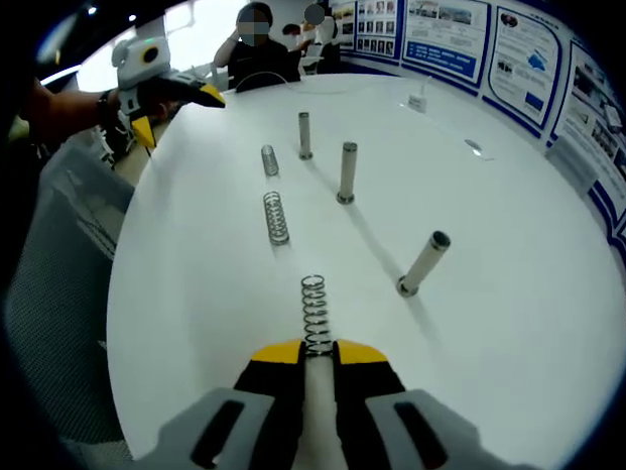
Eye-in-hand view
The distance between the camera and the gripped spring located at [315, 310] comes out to 5.3 inches.
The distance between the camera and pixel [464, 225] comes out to 7.0 inches.
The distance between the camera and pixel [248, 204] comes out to 7.9 inches.
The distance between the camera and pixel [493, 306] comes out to 4.8 inches.
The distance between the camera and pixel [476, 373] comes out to 3.6 inches.
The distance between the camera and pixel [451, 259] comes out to 6.0 inches.
